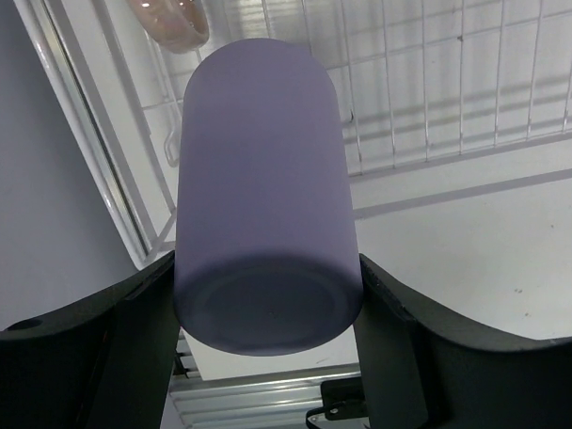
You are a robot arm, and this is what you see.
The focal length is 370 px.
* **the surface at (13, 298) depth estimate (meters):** 0.26
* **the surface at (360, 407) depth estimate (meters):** 0.48
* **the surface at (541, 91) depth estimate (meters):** 0.32
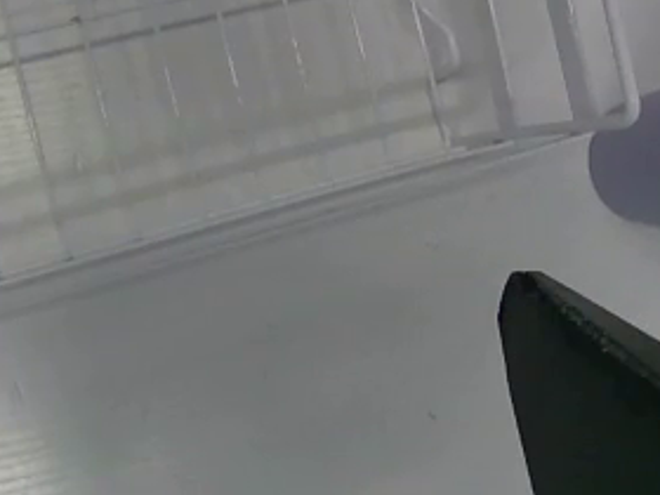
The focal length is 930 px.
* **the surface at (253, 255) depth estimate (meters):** 0.40
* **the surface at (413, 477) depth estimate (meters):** 0.43
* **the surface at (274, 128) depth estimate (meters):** 0.40
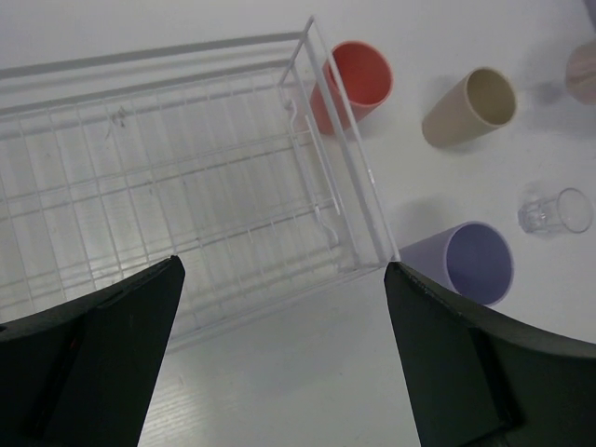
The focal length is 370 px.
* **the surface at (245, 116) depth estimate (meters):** 0.46
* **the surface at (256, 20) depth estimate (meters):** 0.48
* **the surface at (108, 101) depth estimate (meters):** 0.42
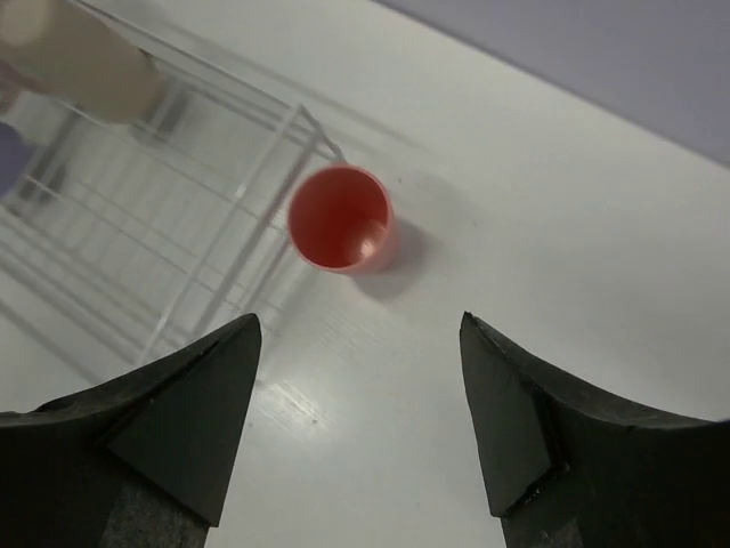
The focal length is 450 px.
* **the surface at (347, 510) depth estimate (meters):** 0.39
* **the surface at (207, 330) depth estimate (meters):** 0.45
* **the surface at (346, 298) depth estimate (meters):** 0.42
